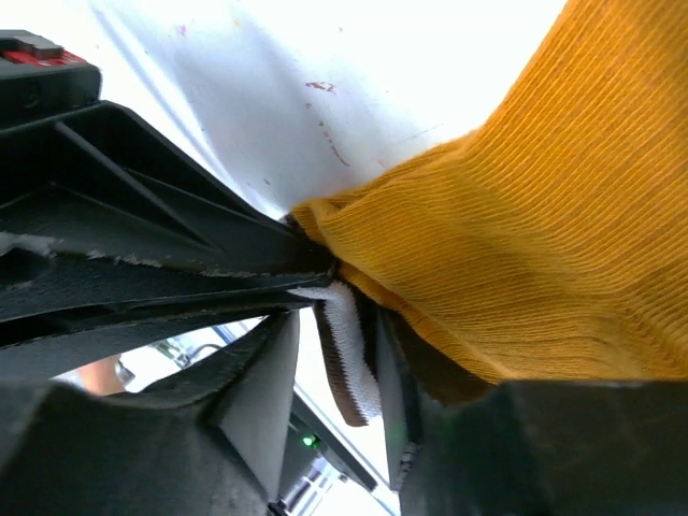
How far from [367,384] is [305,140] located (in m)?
0.084

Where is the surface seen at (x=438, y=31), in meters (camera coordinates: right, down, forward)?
(0.015, -0.039, 0.074)

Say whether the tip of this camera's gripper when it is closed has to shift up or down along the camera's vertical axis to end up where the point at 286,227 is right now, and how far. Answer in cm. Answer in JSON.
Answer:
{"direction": "up", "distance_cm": 2.7}

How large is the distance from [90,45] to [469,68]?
0.160 meters

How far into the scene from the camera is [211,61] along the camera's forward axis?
0.122 m

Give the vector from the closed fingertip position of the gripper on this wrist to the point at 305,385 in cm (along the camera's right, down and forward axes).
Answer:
(-3.2, 8.4, 18.6)

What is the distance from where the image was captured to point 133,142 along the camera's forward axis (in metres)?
0.119

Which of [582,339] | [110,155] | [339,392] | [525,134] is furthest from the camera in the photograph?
[339,392]

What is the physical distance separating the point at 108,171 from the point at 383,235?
0.068m

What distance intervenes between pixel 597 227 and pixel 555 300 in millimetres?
28

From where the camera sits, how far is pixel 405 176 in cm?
9.3

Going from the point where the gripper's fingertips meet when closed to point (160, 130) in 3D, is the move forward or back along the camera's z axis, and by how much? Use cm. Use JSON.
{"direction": "forward", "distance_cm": 2.7}

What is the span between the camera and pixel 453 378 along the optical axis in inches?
3.14

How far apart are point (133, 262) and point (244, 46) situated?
6.2cm

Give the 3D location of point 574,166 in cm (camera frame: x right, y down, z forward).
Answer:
(3.2, -1.3, 6.1)

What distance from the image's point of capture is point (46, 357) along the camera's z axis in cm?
9.1

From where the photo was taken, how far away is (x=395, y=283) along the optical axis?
11.0cm

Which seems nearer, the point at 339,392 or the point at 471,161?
the point at 471,161

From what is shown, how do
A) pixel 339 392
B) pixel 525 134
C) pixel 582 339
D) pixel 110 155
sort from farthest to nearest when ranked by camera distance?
pixel 339 392 > pixel 110 155 > pixel 582 339 > pixel 525 134

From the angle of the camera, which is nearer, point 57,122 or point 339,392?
point 57,122

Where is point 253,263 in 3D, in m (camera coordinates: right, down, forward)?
(-0.026, 0.002, 0.110)

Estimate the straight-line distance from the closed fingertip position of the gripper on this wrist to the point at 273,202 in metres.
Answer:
0.046

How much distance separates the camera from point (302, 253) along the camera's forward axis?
0.411 ft

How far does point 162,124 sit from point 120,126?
2.27 inches

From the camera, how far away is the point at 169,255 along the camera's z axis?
0.095 m

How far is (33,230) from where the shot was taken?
0.081m
